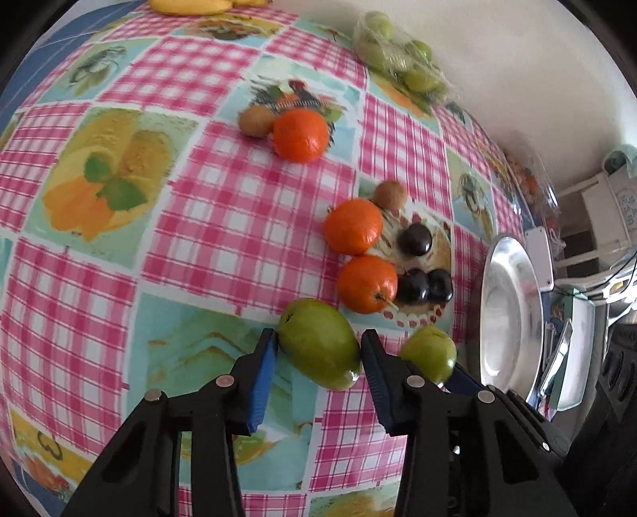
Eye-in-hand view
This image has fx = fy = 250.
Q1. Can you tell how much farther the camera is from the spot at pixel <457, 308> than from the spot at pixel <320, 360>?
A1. 10.0 cm

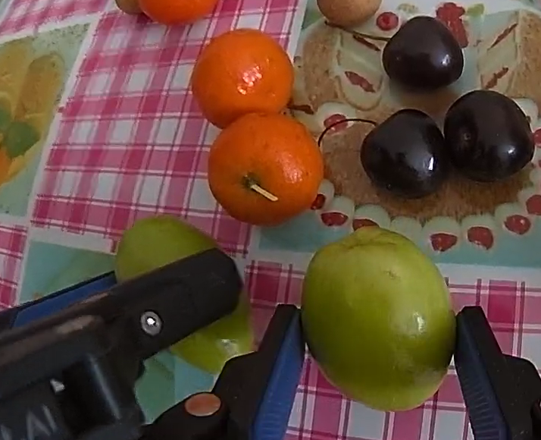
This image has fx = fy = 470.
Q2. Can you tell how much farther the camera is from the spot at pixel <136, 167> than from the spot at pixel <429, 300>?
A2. 9.5 cm

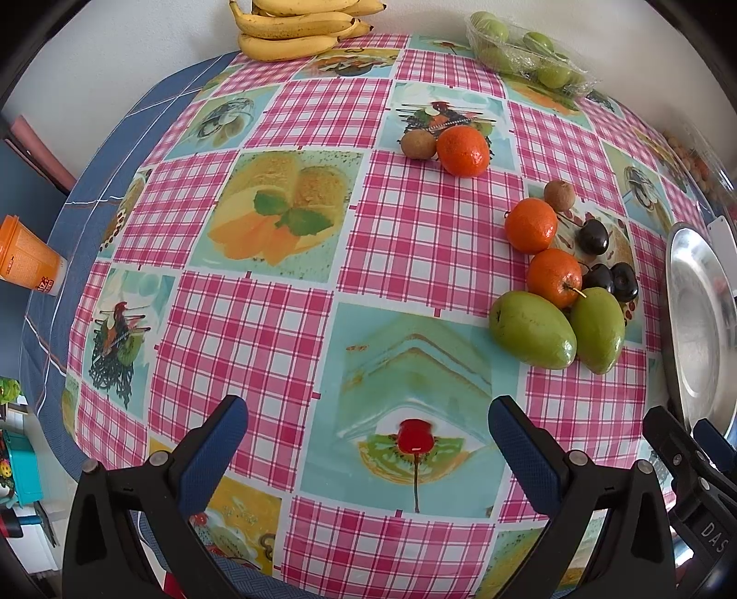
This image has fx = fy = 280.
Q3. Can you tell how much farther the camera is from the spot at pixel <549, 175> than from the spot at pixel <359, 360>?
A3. 2.7 cm

